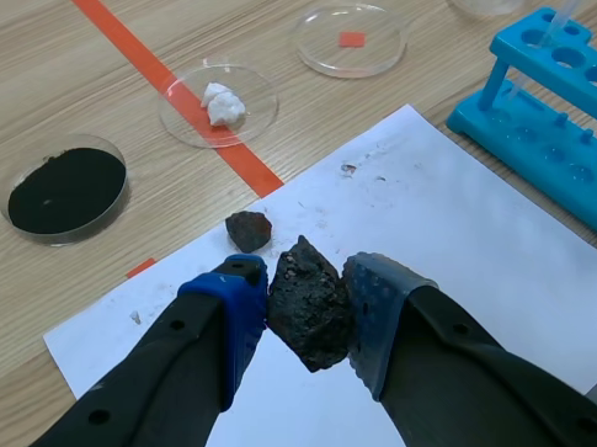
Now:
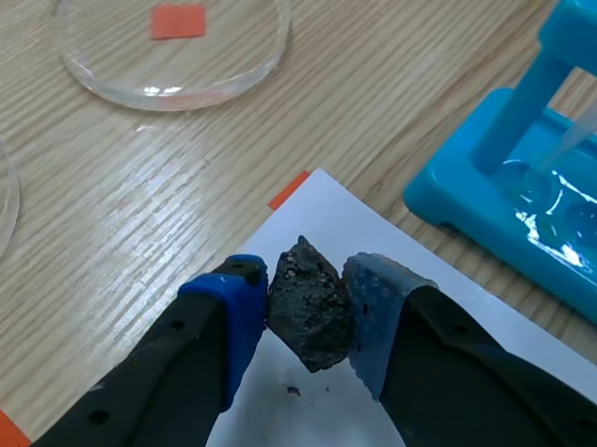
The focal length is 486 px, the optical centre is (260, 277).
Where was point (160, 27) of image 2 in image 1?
[343, 41]
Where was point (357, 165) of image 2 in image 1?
[426, 107]
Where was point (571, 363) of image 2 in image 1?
[504, 188]
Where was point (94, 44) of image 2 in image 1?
[311, 46]
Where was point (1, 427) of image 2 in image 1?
[269, 175]
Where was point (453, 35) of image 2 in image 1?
[491, 56]
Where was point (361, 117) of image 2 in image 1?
[433, 88]
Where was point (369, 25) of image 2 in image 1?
[447, 48]
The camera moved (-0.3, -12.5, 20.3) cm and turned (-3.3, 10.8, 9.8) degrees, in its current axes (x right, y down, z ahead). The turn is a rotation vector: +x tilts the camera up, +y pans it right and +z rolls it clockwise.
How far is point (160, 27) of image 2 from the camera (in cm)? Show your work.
Same point in image 1: (343, 41)
Lens distortion: small
Corrected for the turn = (343, 41) rotated by (3.3, -10.8, -9.8) degrees = (207, 4)
Shift in x = 207 - 160 = 47 px
Pixels from centre = 207 - 260 = -53 px
Depth = (focal length · move right - pixels from centre · move ahead) / shift = (486 · (-0.3) - (-53) · 20.3) / 47 = (-145.8 - (-1075.9)) / 47 = 930.1 / 47 = 19.8 cm
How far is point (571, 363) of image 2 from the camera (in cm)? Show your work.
Same point in image 1: (504, 188)
Lens distortion: small
Corrected for the turn = (504, 188) rotated by (3.3, -10.8, -9.8) degrees = (382, 135)
Shift in y = 135 - 363 = -228 px
Pixels from centre = 135 - 277 = -142 px
Depth = (focal length · move down - pixels from centre · move ahead) / shift = (486 · (-12.5) - (-142) · 20.3) / (-228) = (-6075 - (-2882.6)) / (-228) = -3192.4 / (-228) = 14.0 cm
